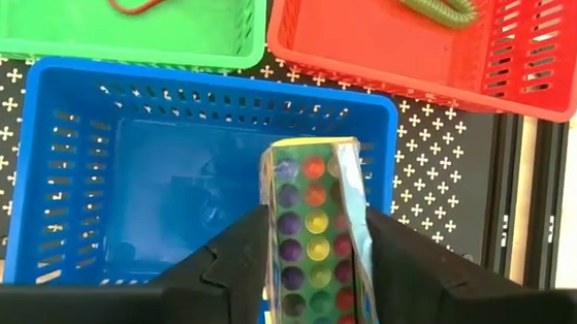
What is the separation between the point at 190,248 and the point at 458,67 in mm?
198

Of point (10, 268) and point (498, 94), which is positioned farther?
point (498, 94)

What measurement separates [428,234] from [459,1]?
0.476ft

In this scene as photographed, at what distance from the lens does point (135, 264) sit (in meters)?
0.184

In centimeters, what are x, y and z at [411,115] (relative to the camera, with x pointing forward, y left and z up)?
(20.9, -7.7, 2.9)

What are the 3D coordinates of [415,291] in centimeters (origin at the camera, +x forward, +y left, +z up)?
(7.0, -2.7, -2.7)

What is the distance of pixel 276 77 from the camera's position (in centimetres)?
19.9

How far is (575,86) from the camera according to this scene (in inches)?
6.42

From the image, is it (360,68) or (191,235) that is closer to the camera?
(360,68)

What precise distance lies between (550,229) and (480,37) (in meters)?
0.255

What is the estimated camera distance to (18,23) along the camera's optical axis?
7.06 inches

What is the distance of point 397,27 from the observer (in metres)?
0.207

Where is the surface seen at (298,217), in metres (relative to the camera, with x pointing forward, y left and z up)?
(0.096, -0.003, -0.016)

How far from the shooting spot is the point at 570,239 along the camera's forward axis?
1.160 ft

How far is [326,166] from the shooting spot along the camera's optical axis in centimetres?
9.8

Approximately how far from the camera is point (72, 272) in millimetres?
159

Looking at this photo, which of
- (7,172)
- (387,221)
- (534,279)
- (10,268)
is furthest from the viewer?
(534,279)

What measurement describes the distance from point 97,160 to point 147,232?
1.85 inches

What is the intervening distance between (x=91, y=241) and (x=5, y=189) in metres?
0.057

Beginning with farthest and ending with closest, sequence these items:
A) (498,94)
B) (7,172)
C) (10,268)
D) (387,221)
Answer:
(498,94)
(7,172)
(10,268)
(387,221)

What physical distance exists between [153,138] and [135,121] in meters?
0.014

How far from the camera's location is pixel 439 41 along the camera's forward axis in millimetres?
210

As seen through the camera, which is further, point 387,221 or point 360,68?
point 360,68
